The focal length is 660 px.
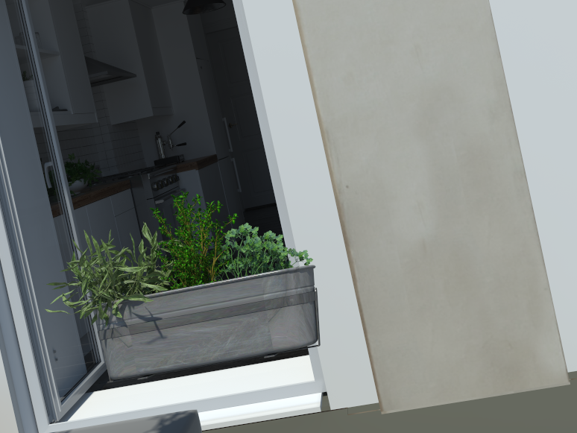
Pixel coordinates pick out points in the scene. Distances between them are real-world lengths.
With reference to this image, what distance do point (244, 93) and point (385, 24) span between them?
20.7 ft

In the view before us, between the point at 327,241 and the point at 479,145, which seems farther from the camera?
the point at 327,241

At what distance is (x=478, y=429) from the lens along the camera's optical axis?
2167mm

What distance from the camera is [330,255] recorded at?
2.42 meters

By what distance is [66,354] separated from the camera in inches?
345

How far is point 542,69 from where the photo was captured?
2228mm

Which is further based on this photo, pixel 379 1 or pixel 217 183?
pixel 217 183

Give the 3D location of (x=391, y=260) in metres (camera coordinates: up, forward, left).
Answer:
(-0.15, 2.30, -0.35)

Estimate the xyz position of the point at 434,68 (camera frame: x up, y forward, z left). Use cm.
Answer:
(50, 218, -49)

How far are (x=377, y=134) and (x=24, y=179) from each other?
841cm

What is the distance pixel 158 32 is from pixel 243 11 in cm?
391

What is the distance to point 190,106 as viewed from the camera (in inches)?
242

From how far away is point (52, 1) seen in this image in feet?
14.0

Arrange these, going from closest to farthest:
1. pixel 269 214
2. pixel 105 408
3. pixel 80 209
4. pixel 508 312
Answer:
pixel 508 312, pixel 105 408, pixel 80 209, pixel 269 214

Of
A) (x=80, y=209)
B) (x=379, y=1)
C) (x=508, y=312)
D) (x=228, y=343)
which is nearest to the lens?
(x=228, y=343)

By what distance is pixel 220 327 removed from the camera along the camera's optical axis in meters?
1.36

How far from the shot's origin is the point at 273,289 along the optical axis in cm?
134

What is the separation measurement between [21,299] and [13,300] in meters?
0.04

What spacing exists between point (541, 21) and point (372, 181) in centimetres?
80

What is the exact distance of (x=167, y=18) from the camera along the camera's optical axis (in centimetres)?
601

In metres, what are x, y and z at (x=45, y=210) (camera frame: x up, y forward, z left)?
(0.08, 8.90, 3.29)

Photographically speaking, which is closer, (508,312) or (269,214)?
(508,312)

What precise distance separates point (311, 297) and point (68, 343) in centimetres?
790
